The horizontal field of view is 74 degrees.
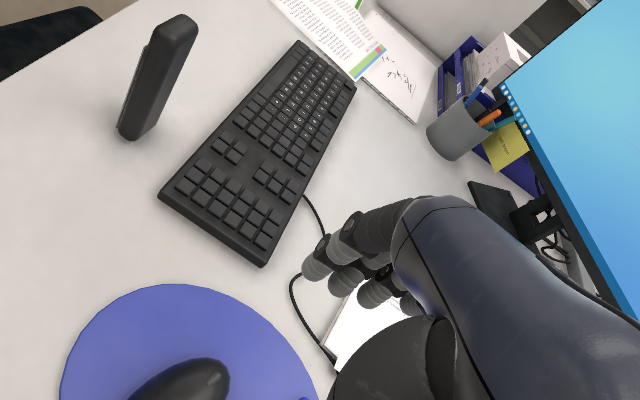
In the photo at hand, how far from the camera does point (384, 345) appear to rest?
0.099 m

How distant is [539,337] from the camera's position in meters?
0.075

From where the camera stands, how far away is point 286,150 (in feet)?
1.864

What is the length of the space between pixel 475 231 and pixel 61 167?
409 mm

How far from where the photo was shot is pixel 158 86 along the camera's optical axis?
0.397 metres

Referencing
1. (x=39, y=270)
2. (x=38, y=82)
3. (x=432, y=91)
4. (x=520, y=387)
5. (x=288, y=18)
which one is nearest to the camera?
(x=520, y=387)

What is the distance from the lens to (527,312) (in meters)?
0.080

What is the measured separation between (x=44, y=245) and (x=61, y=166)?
0.274ft

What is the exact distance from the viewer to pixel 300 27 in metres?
0.786

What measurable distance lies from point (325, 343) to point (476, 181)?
0.557 metres

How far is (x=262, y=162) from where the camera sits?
524 millimetres

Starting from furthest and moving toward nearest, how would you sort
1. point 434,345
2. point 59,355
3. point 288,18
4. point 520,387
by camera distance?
point 288,18
point 59,355
point 434,345
point 520,387

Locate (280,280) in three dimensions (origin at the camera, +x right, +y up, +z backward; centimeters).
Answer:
(-4.4, -9.0, -47.4)

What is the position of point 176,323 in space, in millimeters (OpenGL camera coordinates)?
(-130, -112, -383)

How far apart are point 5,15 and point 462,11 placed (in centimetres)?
136.1

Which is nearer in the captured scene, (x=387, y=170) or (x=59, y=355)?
(x=59, y=355)

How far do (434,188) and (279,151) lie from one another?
338 millimetres

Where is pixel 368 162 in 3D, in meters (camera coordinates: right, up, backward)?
(0.079, 0.061, -0.689)

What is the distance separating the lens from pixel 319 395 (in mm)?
429

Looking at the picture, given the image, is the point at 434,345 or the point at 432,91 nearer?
the point at 434,345

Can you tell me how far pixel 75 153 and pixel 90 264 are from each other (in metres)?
0.119

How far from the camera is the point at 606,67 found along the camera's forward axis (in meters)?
0.684

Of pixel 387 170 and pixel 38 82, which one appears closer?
pixel 38 82
